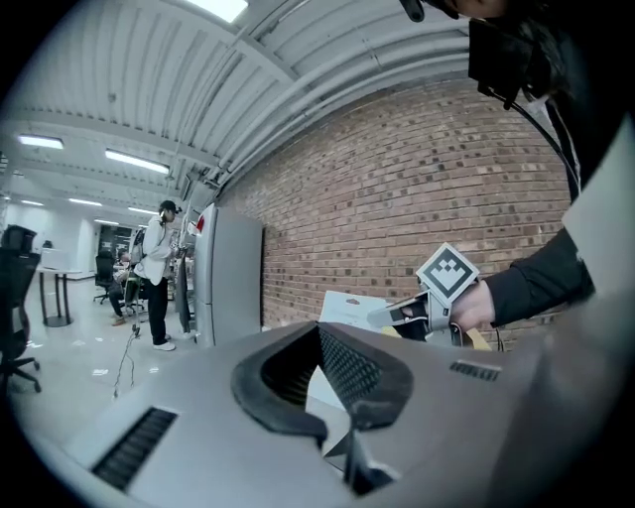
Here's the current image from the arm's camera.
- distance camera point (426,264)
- 18.7 centimeters, roughly.
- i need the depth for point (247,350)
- It's roughly 6.9 centimeters from the lens.
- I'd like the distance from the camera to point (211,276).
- Estimated at 108.8 centimeters.
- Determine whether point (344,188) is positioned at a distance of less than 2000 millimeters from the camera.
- Yes
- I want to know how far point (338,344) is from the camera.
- Approximately 7.8 centimeters.
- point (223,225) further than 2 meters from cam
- No
